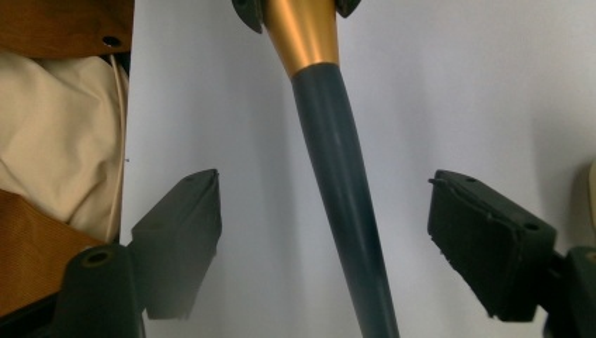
Between the brush located at (x=340, y=196) and the spot at (x=26, y=97), what's closest to the camera?
the brush located at (x=340, y=196)
Between the spot at (x=354, y=268) and the spot at (x=595, y=123), what's closest to the camera?
the spot at (x=354, y=268)
Between the spot at (x=527, y=79) and the spot at (x=108, y=180), what's closest to the camera?
the spot at (x=527, y=79)
Between the spot at (x=478, y=321) and the spot at (x=190, y=266), what's closest to the camera?
the spot at (x=190, y=266)
For the log: distance between the brush located at (x=340, y=196) and the spot at (x=595, y=123)? I need it in centimeters. A rough figure will do.
21 centimeters
